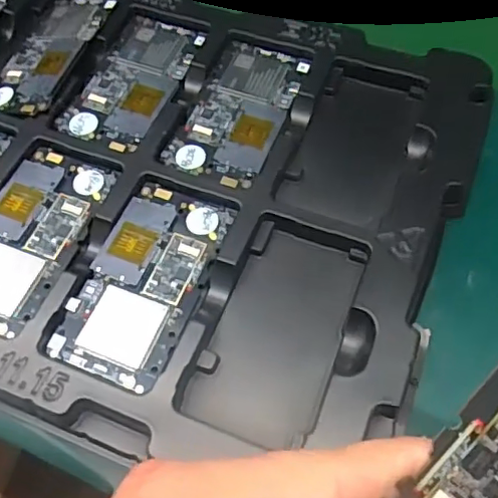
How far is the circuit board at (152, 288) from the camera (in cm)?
34.4
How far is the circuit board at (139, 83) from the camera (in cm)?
42.5
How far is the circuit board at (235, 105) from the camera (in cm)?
40.6
